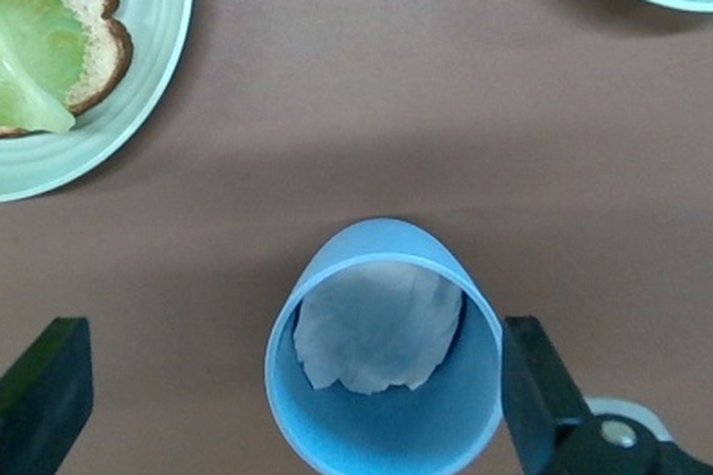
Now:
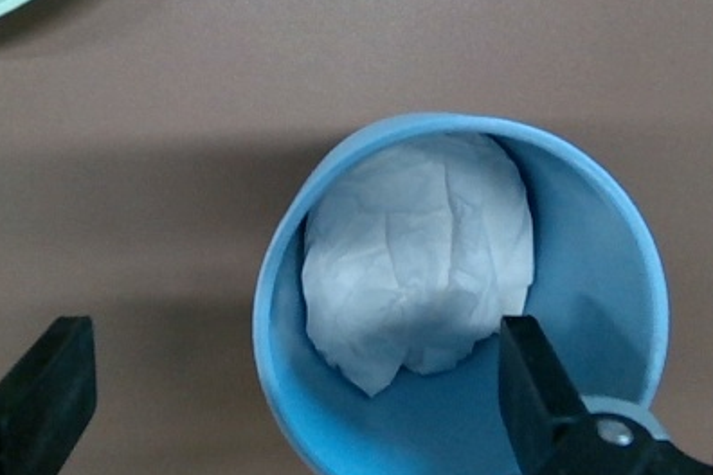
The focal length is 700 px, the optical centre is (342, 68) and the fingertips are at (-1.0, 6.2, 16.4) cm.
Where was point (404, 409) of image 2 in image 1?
[363, 417]
